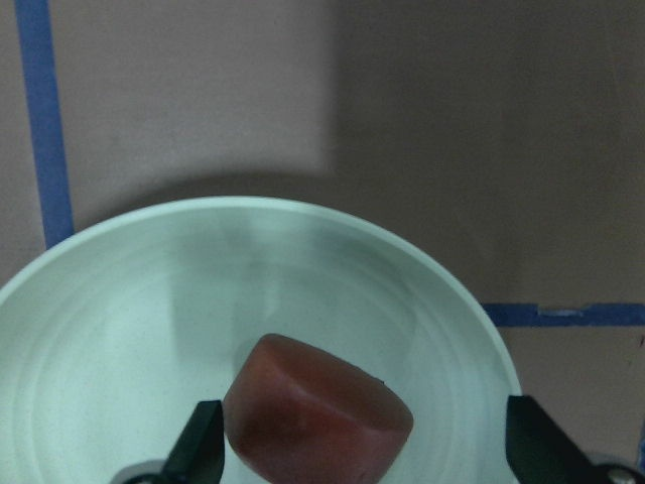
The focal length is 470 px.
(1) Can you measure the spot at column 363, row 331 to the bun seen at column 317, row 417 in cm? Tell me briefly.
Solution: Somewhere around 4.3cm.
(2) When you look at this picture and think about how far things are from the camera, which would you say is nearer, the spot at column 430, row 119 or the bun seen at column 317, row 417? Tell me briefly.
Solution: the bun seen at column 317, row 417
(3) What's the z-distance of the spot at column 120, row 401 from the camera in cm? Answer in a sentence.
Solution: The camera is 17.2cm from the spot at column 120, row 401.
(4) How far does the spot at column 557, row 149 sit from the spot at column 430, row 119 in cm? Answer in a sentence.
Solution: I get 4.8cm.
